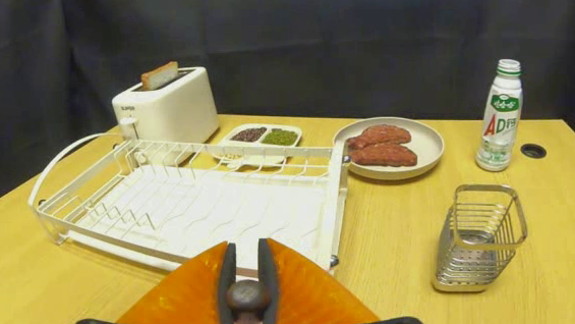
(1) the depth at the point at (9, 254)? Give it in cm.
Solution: Roughly 37.9 centimeters.
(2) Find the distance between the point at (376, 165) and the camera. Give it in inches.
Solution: Roughly 21.6 inches.
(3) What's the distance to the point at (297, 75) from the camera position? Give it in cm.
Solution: Roughly 75.3 centimeters.
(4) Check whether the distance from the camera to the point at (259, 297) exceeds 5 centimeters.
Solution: Yep.
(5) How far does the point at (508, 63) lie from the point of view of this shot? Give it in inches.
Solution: Roughly 15.8 inches.
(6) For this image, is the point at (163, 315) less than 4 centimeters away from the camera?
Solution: Nope.
